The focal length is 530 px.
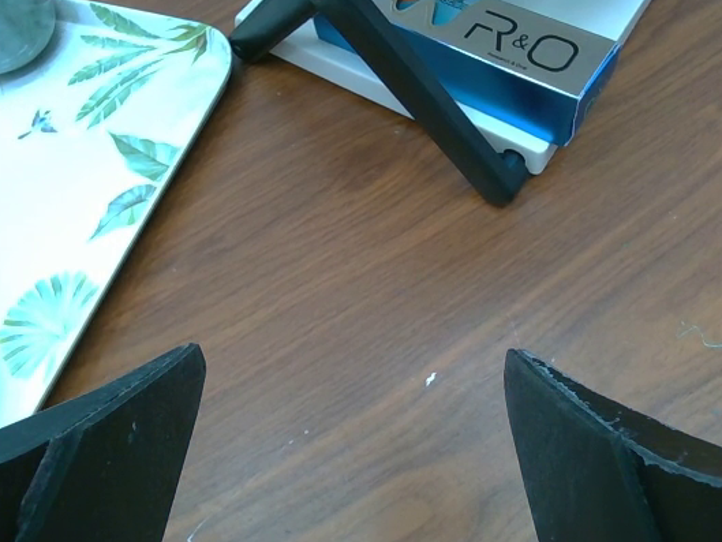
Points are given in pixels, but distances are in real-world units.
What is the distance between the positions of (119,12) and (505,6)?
0.993 feet

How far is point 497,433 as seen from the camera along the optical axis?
274 mm

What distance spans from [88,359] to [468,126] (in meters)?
0.263

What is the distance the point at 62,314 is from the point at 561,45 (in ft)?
1.092

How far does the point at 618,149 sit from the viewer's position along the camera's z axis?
330 mm

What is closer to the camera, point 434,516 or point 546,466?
point 546,466

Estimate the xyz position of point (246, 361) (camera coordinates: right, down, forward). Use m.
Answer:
(-0.066, 0.052, 0.310)

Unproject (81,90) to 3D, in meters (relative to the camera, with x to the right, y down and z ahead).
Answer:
(-0.212, -0.137, 0.409)

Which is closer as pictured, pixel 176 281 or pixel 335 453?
pixel 335 453

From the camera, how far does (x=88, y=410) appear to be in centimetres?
9.8

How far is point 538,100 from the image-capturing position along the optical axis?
0.934 feet

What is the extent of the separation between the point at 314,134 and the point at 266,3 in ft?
0.282

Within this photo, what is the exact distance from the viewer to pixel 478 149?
0.973 ft

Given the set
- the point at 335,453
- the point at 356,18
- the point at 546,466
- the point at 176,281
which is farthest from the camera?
the point at 176,281

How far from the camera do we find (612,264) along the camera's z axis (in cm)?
30.1

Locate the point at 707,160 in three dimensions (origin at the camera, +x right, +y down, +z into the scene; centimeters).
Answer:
(21.5, -6.8, 31.8)

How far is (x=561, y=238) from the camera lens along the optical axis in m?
0.312

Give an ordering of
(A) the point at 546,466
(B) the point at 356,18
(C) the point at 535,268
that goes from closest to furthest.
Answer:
(A) the point at 546,466
(B) the point at 356,18
(C) the point at 535,268

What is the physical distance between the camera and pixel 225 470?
11.31 inches

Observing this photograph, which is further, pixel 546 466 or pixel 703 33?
pixel 703 33

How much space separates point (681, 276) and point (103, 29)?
0.459m

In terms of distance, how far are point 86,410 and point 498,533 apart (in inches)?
8.76

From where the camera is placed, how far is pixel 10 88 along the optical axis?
1.379 feet
